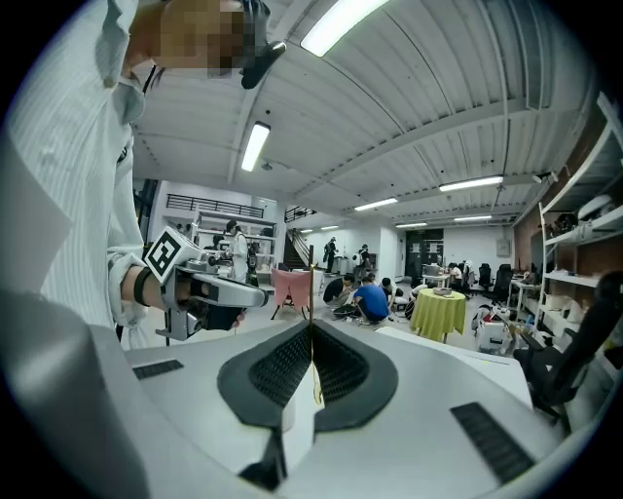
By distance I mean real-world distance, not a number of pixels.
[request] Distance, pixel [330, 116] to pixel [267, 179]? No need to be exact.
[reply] 247 cm
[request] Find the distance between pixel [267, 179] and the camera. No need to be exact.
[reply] 359 cm
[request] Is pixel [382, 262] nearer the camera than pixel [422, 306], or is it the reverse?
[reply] pixel [422, 306]
